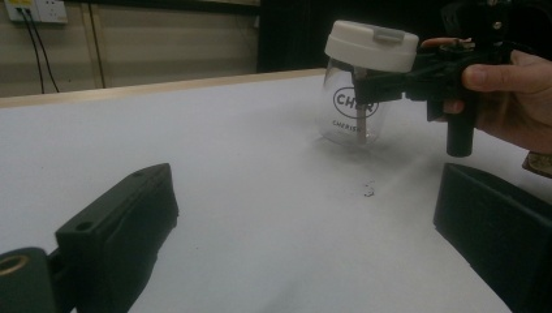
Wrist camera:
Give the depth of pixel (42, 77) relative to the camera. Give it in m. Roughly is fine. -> About 1.18 m
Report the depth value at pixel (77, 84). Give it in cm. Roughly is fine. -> About 128 cm
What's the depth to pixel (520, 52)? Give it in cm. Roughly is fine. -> About 24 cm
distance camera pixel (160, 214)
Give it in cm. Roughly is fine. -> About 8 cm
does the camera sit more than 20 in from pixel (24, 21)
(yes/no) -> Yes
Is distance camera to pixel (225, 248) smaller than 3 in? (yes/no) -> No
